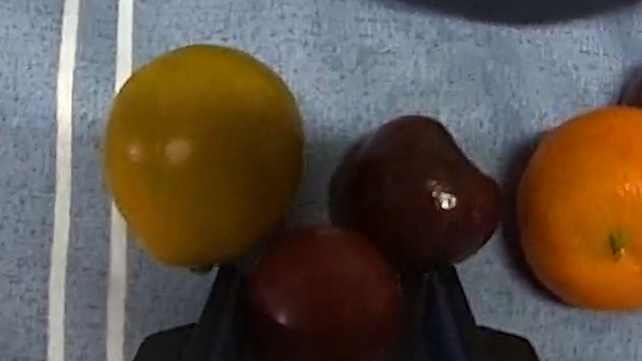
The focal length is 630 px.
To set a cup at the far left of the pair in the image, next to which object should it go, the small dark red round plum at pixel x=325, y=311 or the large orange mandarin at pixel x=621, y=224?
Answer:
The small dark red round plum
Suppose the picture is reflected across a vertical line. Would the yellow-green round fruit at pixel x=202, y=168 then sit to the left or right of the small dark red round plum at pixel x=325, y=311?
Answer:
Right
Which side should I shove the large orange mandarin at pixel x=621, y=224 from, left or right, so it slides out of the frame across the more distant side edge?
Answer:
Right
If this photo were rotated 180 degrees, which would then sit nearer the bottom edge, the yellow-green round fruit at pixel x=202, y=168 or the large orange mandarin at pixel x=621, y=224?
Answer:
The yellow-green round fruit
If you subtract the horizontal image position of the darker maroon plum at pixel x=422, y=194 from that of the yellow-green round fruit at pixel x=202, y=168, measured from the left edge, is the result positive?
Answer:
No
